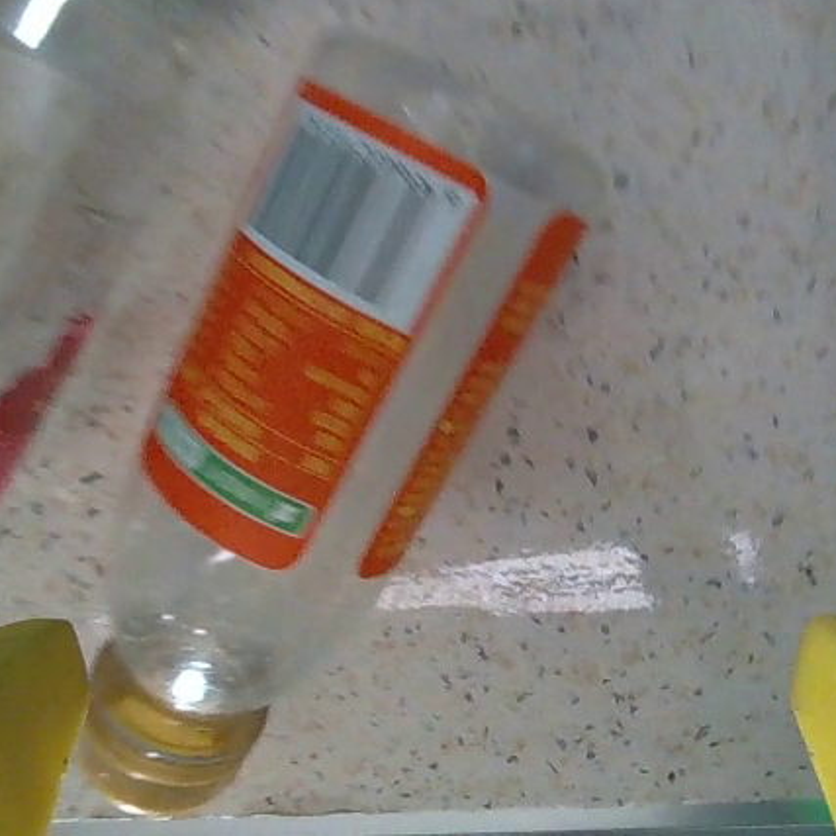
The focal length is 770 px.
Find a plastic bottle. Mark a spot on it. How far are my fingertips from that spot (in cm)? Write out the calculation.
Where the fingertips would meet: pixel (437, 658), depth ≈ 9.3 cm
Plastic bottle: pixel (398, 253), depth ≈ 11.5 cm
Forward = object depth − fingertip depth = 11.5 − 9.3 = 2.2 cm
Right of the fingertips ≈ -0.5 cm
Down from the fingertips ≈ -5.3 cm
Distance = √(forward² + right² + down²) = √(2.2² + (-0.5)² + (-5.3)²) = 5.8 cm
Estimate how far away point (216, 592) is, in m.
0.14
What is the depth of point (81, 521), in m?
0.20
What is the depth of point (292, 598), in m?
0.14
